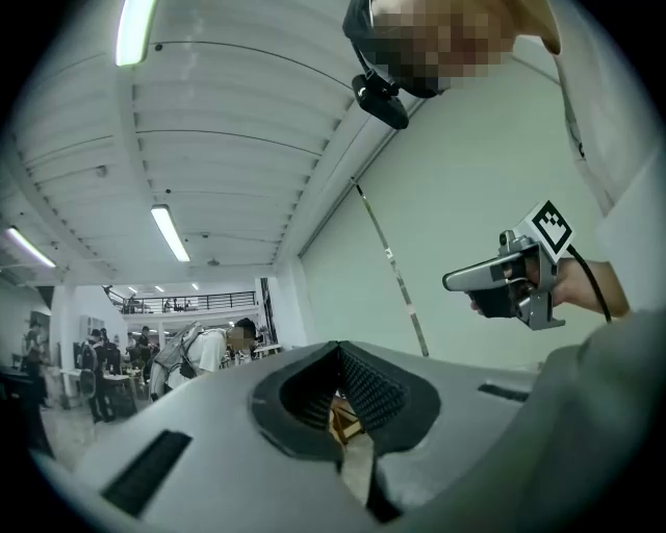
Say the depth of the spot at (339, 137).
About 1.30 m.
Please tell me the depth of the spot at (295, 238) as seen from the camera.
About 2.48 m.
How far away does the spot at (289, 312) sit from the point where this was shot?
About 2.97 m.
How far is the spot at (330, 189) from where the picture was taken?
About 1.72 m.
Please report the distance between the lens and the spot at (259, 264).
About 3.53 m.
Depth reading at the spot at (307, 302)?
About 2.64 m.
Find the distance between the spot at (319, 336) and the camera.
About 2.40 m.
